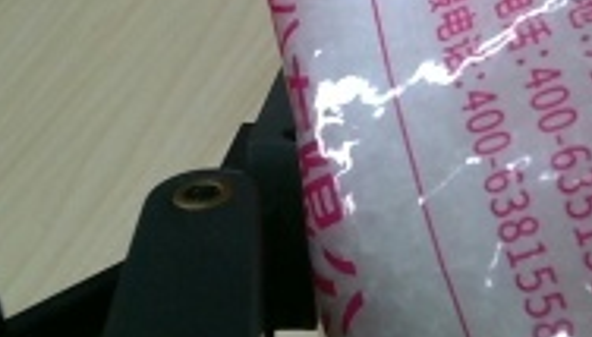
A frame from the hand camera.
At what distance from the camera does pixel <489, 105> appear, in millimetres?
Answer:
70 millimetres
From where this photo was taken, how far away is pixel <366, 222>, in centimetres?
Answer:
7.5 centimetres
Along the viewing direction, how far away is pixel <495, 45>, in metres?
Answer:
0.071 metres
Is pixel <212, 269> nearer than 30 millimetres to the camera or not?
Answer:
no
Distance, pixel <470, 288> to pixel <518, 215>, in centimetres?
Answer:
0.9 centimetres
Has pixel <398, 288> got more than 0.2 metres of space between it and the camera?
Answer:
no
